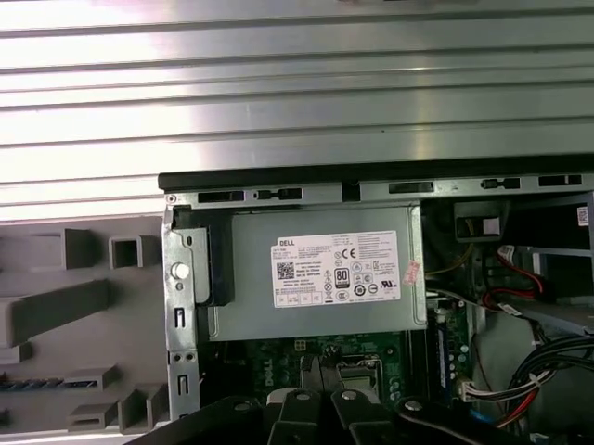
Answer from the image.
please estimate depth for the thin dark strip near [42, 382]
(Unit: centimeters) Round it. about 35 cm
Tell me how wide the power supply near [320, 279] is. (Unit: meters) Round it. about 0.08 m
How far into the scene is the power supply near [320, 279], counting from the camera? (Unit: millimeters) about 223 mm
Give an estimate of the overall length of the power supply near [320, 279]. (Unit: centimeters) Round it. about 11 cm
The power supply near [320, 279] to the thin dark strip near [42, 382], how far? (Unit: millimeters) about 317 mm
